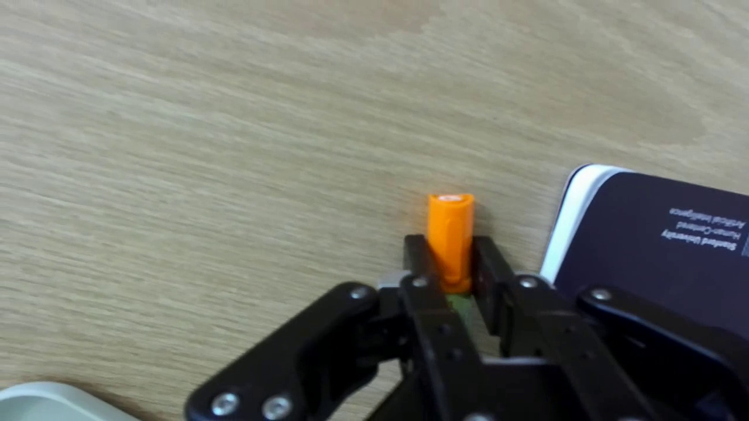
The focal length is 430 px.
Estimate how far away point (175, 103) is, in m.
0.15
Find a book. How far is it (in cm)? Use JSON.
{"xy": [648, 237], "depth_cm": 18.0}
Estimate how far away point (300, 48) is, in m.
0.15
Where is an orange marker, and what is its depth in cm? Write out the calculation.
Location: (451, 206)
Edge pixels: (428, 242), (470, 244)
Size in pixels = sqrt((470 - 428)^2 + (244 - 242)^2) = 42 px
Actual size: about 1.6 cm
Distance from the camera = focal length * actual size / size in pixels = 430 * 1.6 / 42 = 16.4 cm
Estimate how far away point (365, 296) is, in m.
0.12
